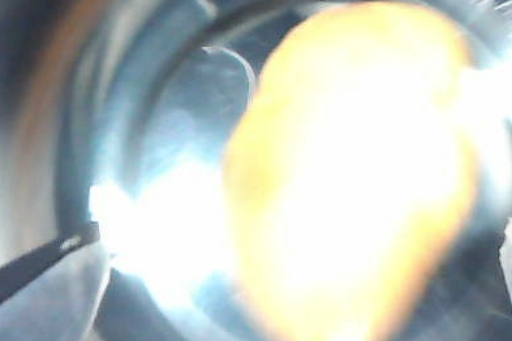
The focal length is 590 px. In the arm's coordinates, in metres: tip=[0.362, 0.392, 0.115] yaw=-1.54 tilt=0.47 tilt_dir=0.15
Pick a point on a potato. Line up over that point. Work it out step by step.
Potato: at (348, 189)
Going straight down, the gripper lands at: (305, 235)
Offset right in the picture ≈ 0.009 m
Offset up in the picture ≈ 0.011 m
Picture right, in the arm's axes = (cos(yaw), sin(yaw)) = (cos(-1.54), sin(-1.54)) = (0.031, -1.000)
Picture up, in the arm's axes = (-sin(yaw), cos(yaw)) = (1.000, 0.031)
Move = offset right · picture right + offset up · picture up = 0.009 · (0.031, -1.000) + 0.011 · (1.000, 0.031) = (0.011, -0.009) m
Target = tip + move = (0.362, 0.392) + (0.011, -0.009) = (0.373, 0.383) m
Length of the move = √(0.011² + (-0.009)²) = 0.014 m
Lined up to begin with (within 0.02 m)? 0.014 < 0.02, so yes
